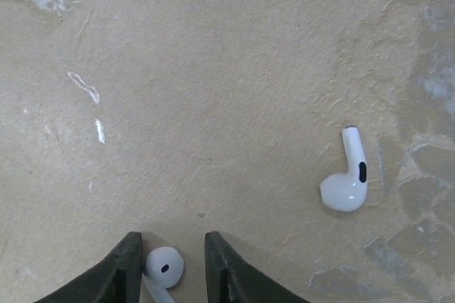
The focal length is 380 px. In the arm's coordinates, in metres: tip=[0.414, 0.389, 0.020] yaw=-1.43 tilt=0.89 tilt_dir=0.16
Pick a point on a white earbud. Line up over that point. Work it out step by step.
White earbud: pixel (164, 264)
Spot straight below the gripper: (173, 239)
Gap right in the picture: about -0.005 m
Gap up in the picture: about -0.010 m
Picture right, in the arm's axes = (cos(yaw), sin(yaw)) = (cos(-1.43), sin(-1.43)) = (0.140, -0.990)
Picture up, in the arm's axes = (-sin(yaw), cos(yaw)) = (0.990, 0.140)
Move = gap right * picture right + gap up * picture up = -0.005 * (0.140, -0.990) + (-0.010) * (0.990, 0.140) = (-0.011, 0.004) m
Goal = tip + move = (0.414, 0.389) + (-0.011, 0.004) = (0.403, 0.393) m
Length of the move = sqrt((-0.011)^2 + 0.004^2) = 0.012 m
Lined up before moving (within 0.02 m)? 0.012 < 0.02, so yes
